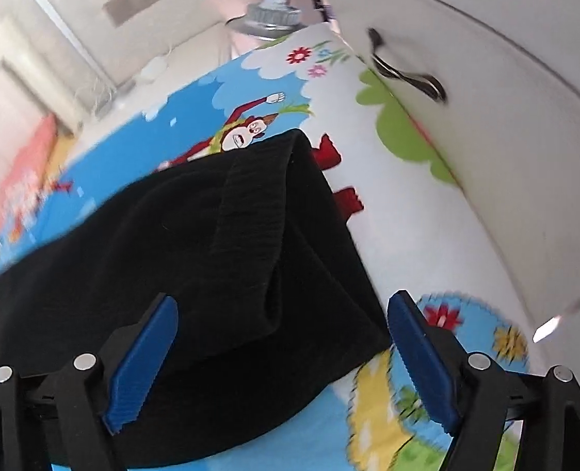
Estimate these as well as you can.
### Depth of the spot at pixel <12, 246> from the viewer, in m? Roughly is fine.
approximately 0.51 m

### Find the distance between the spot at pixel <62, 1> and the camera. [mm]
approximately 531 mm

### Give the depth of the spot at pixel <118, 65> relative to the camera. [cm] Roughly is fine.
approximately 76 cm

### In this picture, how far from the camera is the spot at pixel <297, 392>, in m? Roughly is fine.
approximately 0.17 m

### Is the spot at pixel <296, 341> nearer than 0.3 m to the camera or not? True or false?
true

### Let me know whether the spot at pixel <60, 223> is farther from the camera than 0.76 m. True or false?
false

